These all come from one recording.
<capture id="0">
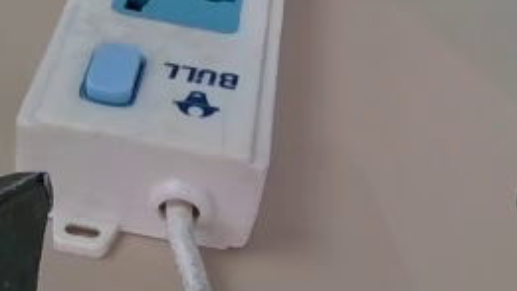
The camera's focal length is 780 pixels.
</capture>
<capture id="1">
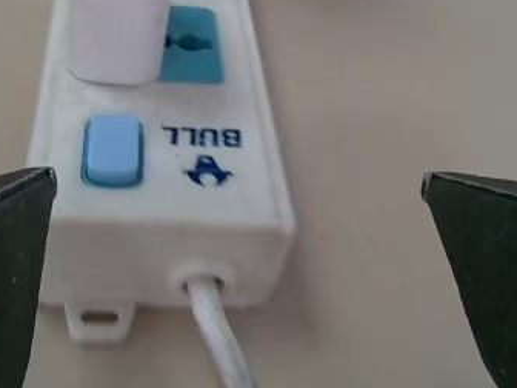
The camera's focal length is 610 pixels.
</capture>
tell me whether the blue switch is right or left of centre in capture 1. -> Left
